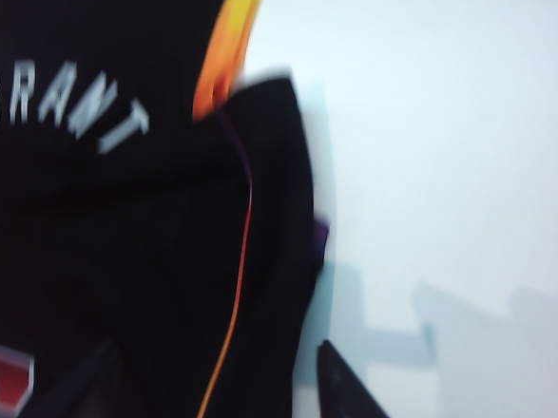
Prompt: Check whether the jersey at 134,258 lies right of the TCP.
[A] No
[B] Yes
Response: [A]

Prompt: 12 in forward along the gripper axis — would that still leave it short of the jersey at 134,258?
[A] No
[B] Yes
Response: [A]

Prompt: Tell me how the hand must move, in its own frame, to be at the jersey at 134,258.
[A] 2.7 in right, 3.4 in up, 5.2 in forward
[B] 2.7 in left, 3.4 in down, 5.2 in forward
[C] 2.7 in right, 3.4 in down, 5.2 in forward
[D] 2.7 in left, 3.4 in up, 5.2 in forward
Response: [B]

